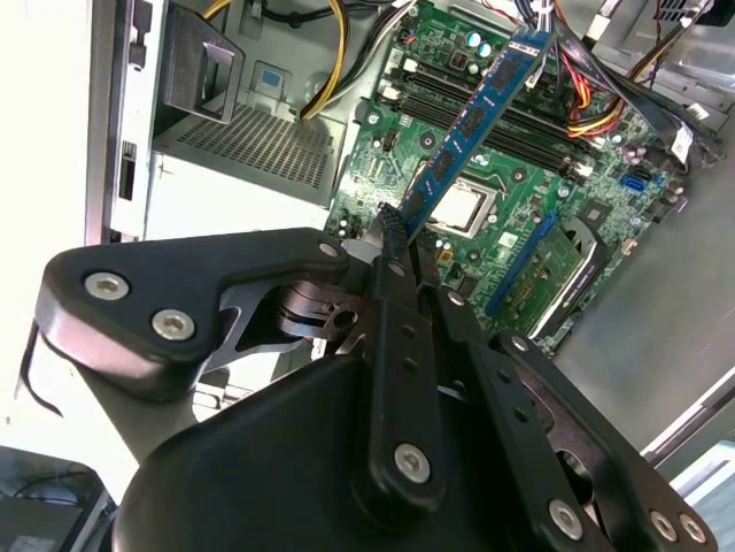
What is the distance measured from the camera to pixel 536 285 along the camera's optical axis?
0.341 m

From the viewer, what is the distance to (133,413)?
0.067 metres

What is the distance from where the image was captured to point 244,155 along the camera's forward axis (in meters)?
0.227

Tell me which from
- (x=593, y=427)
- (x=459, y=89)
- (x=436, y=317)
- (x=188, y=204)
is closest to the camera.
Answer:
(x=593, y=427)

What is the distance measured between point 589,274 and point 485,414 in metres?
0.259

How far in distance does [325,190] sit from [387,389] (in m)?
0.166

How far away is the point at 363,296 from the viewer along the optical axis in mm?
115

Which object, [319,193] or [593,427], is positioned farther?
[319,193]

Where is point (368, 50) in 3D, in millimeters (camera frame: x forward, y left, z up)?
(298, -2, 147)

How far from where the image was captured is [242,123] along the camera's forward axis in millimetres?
264

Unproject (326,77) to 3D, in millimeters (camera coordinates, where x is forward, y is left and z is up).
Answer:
(318, 27, 137)

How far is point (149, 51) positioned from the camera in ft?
0.547

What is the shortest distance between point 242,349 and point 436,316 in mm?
49

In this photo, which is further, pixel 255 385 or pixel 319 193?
pixel 255 385

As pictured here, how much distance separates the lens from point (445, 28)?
291 millimetres

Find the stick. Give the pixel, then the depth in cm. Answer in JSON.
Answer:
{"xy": [472, 120], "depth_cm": 15.1}

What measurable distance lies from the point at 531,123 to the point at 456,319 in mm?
249

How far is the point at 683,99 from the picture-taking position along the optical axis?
12.32 inches
